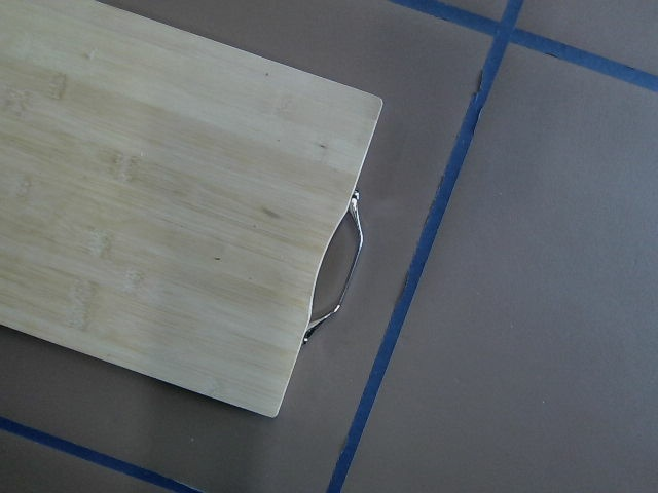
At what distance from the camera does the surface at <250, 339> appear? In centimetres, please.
34.1
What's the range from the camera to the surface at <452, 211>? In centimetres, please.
34.1
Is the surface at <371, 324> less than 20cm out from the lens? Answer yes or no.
no
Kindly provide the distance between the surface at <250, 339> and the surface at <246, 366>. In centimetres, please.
2.0
